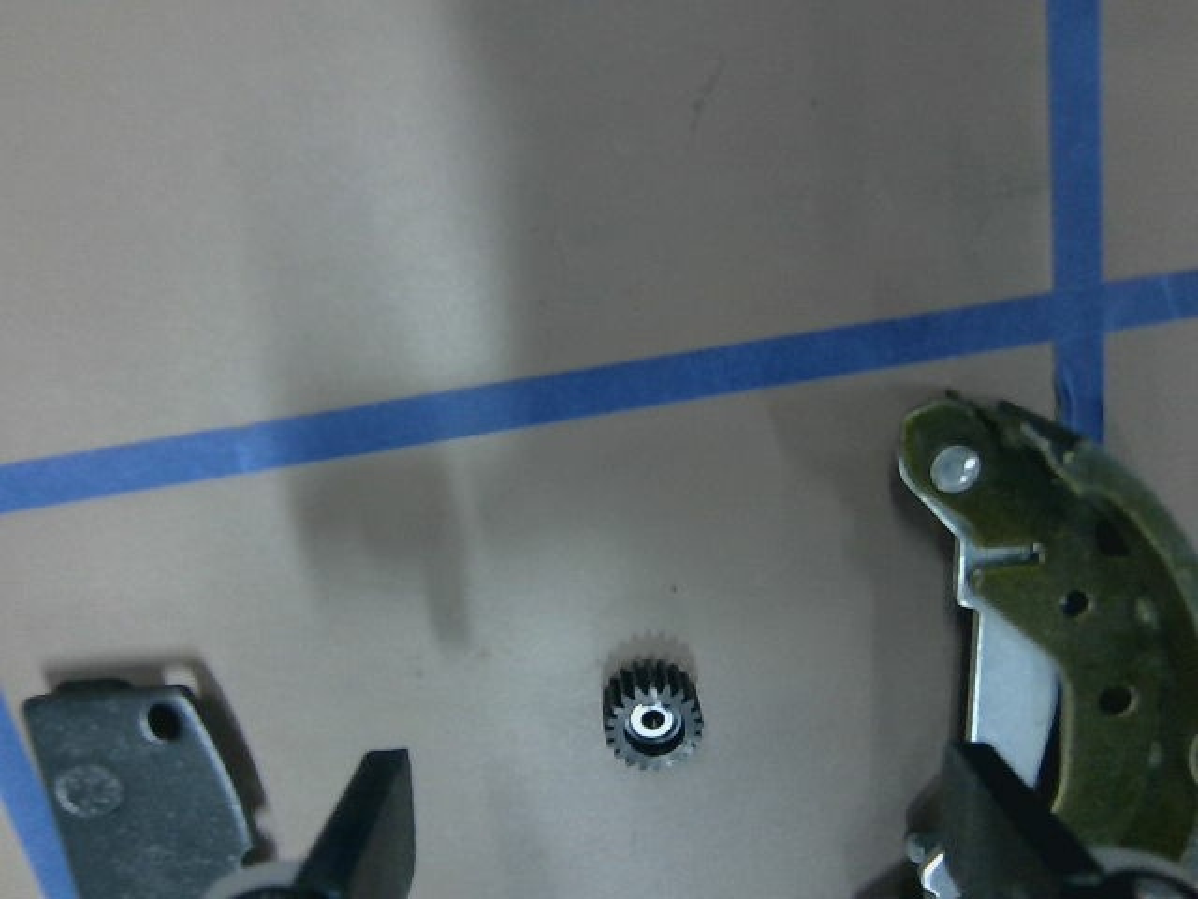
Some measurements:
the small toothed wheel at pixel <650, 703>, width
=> 21 millimetres
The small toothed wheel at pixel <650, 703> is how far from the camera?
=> 188 millimetres
